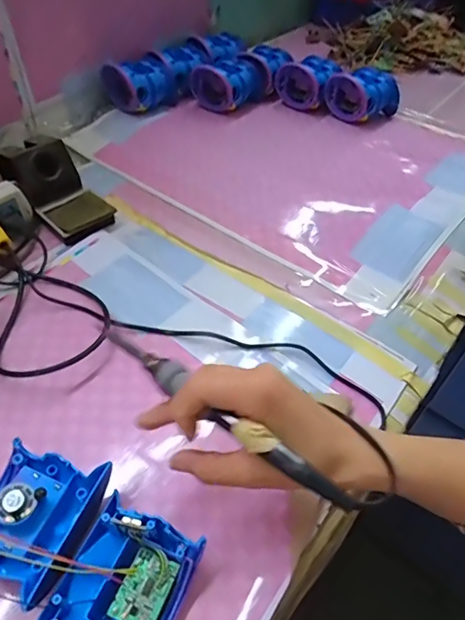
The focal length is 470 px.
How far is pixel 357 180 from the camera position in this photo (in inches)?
24.96

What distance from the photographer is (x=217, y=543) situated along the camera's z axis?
340 mm

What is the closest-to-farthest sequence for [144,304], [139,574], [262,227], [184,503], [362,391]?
[139,574], [184,503], [362,391], [144,304], [262,227]

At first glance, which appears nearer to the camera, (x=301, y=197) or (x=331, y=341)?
(x=331, y=341)

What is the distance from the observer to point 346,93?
723 millimetres

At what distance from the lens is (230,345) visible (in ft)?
1.483

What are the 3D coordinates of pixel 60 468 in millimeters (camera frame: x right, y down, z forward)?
(-129, 119, 353)

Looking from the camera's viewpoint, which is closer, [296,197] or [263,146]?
[296,197]

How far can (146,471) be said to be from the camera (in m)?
0.373

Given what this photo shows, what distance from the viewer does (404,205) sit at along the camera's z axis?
0.600 m

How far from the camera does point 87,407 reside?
41.4 centimetres

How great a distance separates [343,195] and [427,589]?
739 mm

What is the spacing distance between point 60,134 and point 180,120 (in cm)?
18.4

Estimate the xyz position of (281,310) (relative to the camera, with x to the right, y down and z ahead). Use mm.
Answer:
(51, 0, 485)

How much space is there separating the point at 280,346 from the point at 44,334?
9.12 inches

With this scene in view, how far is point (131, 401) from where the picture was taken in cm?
41.8

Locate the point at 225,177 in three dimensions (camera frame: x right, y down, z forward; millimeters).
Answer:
(-9, -182, 649)

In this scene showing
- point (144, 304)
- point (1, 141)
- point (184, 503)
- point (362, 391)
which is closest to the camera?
point (184, 503)

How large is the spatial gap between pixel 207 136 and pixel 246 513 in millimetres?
555

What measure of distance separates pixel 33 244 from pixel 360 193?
405mm

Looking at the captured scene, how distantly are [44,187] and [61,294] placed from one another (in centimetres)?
15.8

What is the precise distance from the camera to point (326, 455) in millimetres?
284

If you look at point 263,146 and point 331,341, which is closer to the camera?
point 331,341
